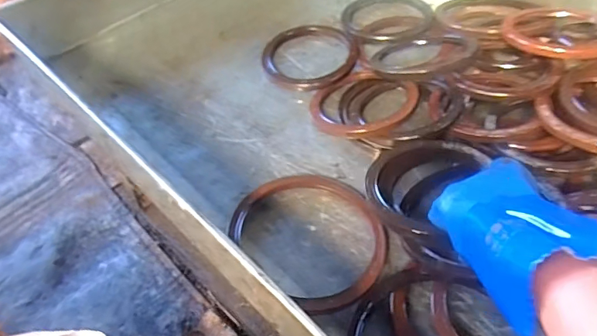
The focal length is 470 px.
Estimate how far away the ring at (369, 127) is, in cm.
67.5
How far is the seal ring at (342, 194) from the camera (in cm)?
56.3
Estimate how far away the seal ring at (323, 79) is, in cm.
76.5
